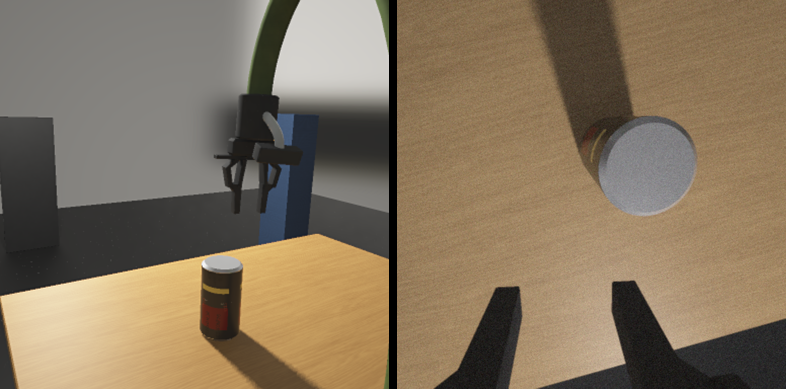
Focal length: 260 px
How far off is point 403,171 from whoever took this picture in mm? Roughly is fine. Don't use digits. Answer: two hundred sixty-one millimetres
From the can at 640,162, how far is point 696,187 in mm? Roughly is fine. Don't use digits. Answer: one hundred seventy-two millimetres
Please estimate how far point 419,266 lies from point 403,171. Report lengths in mm. Roughly is fine. Don't use digits. Answer: one hundred twelve millimetres
What is the distance between the camera and point 490,236 in mm? Roughly is fine. Don't use digits. Answer: two hundred ninety-five millimetres
